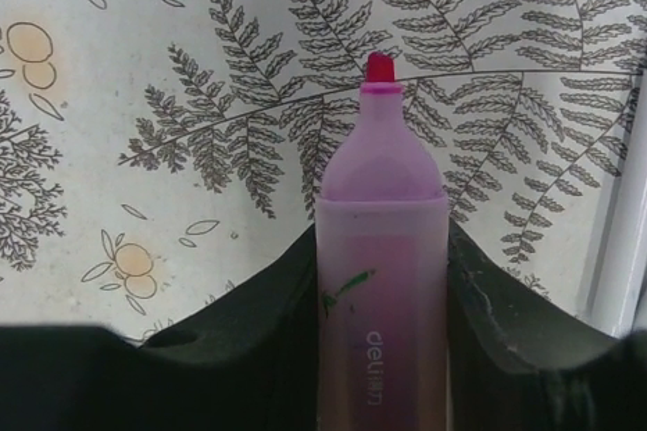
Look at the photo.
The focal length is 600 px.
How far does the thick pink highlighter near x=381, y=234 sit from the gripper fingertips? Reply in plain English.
Straight-line range from the fingertips to the thick pink highlighter near x=381, y=234: 41 millimeters.
